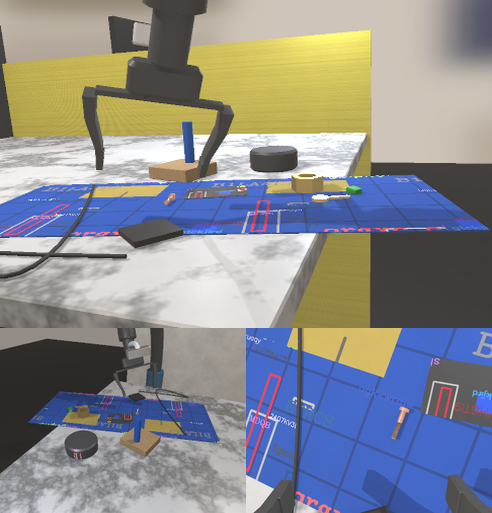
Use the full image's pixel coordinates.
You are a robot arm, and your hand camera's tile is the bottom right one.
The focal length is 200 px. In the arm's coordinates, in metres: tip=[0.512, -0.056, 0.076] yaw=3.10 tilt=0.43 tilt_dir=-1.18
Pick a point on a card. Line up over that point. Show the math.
Card: at (459, 391)
Where the gripper would land: (380, 471)
Offset right in the image ≈ 0.076 m
Offset up in the image ≈ 0.074 m
Image right, in the arm's axes = (cos(yaw), sin(yaw)) = (cos(3.10), sin(3.10)) = (-0.999, 0.042)
Image up, in the arm's axes = (-sin(yaw), cos(yaw)) = (-0.042, -0.999)
Move = offset right × image right + offset up × image up = 0.076 × (-0.999, 0.042) + 0.074 × (-0.042, -0.999) = (-0.079, -0.071) m
New position = tip + move = (0.512, -0.056) + (-0.079, -0.071) = (0.433, -0.127) m
Distance to move = √((-0.079)² + (-0.071)²) = 0.106 m
Lined up before moving (within 0.02 m)? 0.106 ≥ 0.02, so no
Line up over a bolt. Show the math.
Bolt: at (399, 421)
Where the gripper would land: (380, 471)
Offset right in the image ≈ 0.021 m
Offset up in the image ≈ 0.050 m
Image right, in the arm's axes = (cos(yaw), sin(yaw)) = (cos(3.10), sin(3.10)) = (-0.999, 0.042)
Image up, in the arm's axes = (-sin(yaw), cos(yaw)) = (-0.042, -0.999)
Move = offset right × image right + offset up × image up = 0.021 × (-0.999, 0.042) + 0.050 × (-0.042, -0.999) = (-0.023, -0.049) m
New position = tip + move = (0.512, -0.056) + (-0.023, -0.049) = (0.489, -0.105) m
Distance to move = √((-0.023)² + (-0.049)²) = 0.054 m
Lined up before moving (within 0.02 m)? 0.054 ≥ 0.02, so no
